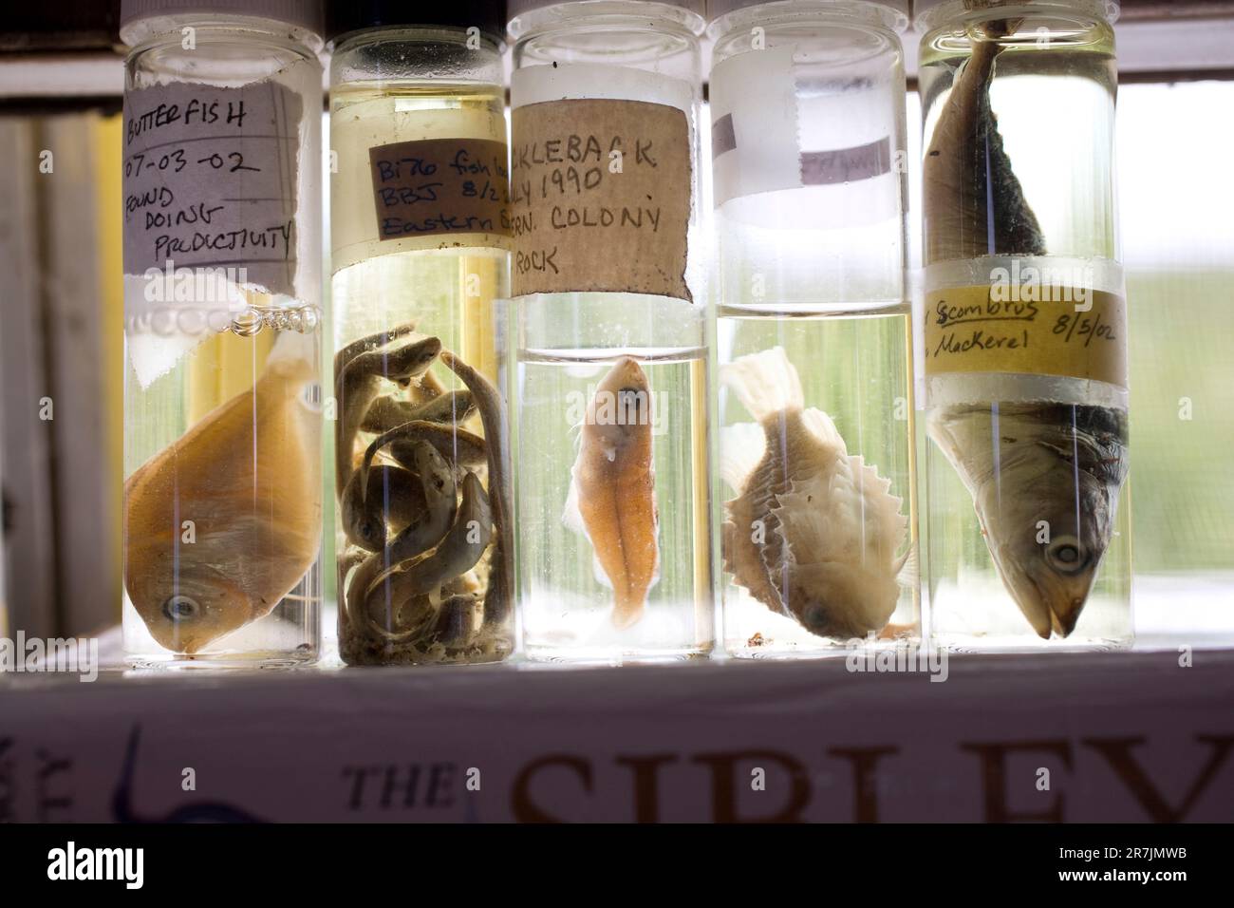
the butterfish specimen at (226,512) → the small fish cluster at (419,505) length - 2.7 centimeters
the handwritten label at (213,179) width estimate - 2.7 centimeters
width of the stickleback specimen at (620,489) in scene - 1.2 centimeters
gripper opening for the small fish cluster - 2.3 centimeters
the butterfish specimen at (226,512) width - 2.7 centimeters
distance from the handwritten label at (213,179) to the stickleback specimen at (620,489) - 7.2 centimeters
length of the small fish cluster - 4.7 centimeters
